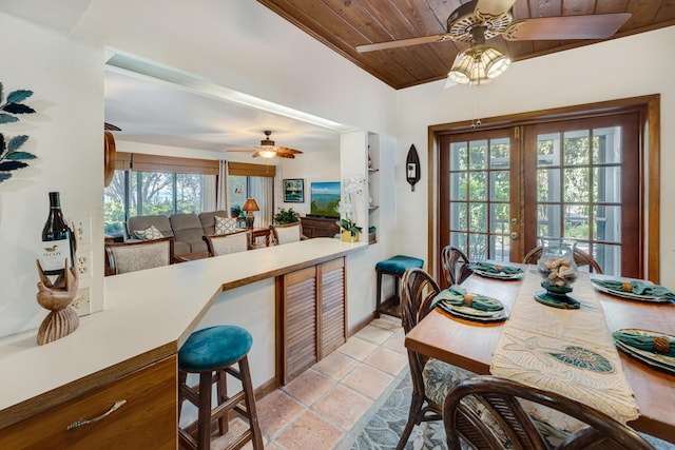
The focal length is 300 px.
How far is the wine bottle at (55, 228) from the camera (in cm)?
112.6
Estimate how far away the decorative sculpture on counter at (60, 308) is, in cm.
105.1
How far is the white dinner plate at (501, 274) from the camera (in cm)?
210.8
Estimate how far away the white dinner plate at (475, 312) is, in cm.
144.5
